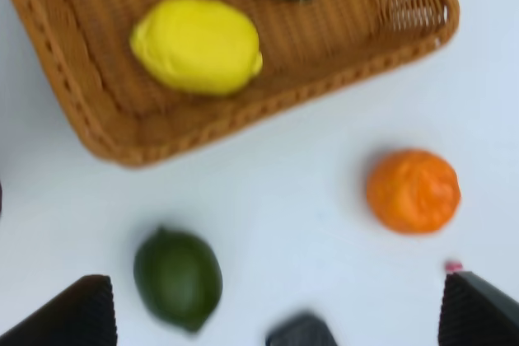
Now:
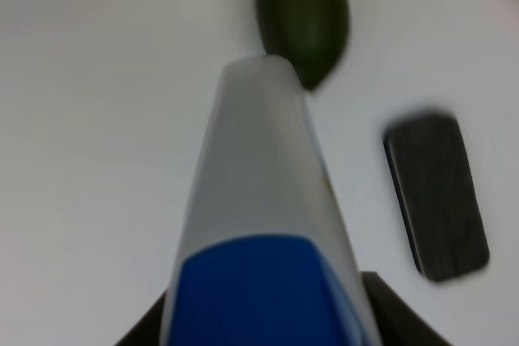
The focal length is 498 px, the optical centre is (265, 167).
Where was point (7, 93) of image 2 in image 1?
out of view
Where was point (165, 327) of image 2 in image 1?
on the gripper
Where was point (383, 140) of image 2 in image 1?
[264, 344]
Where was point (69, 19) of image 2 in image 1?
out of view
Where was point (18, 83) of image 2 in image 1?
out of view
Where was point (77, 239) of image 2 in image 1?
out of view
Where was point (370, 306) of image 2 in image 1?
on the gripper
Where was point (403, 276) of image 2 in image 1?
out of view
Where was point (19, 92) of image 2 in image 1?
out of view
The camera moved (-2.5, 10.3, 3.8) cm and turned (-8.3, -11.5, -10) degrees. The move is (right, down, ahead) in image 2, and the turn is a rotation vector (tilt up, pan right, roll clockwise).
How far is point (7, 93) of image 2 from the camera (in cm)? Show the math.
Same point in image 1: out of view, so can't triangulate
Estimated depth ≈ 33.3 cm
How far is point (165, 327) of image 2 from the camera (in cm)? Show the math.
Same point in image 1: it moves with the camera, so can't triangulate
Estimated depth ≈ 9.3 cm
